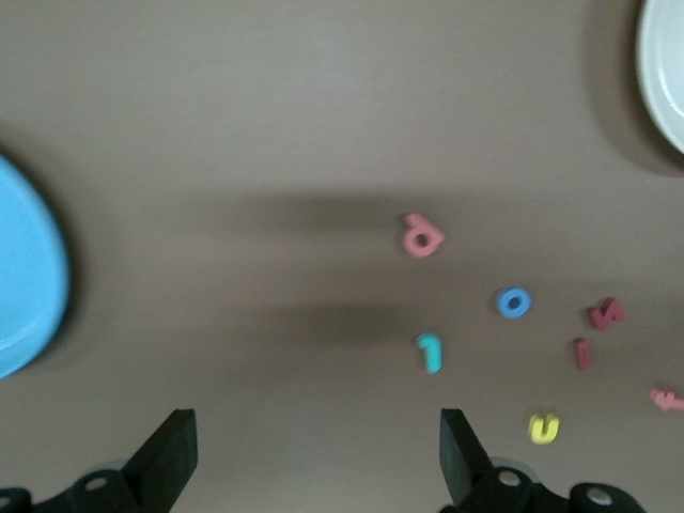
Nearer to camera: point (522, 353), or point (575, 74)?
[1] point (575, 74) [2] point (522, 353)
[1] point (575, 74)
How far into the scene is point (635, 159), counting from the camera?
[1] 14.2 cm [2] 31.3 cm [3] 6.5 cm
[2] 31.3 cm
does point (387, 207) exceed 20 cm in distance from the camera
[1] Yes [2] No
[1] Yes
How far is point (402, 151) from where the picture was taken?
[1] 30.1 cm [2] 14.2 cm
[1] 30.1 cm
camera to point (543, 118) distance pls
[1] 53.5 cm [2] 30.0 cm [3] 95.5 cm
[2] 30.0 cm
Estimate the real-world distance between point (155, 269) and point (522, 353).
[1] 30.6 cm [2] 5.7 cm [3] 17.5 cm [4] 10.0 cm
[1] 30.6 cm
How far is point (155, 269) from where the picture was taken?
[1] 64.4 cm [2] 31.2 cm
[2] 31.2 cm
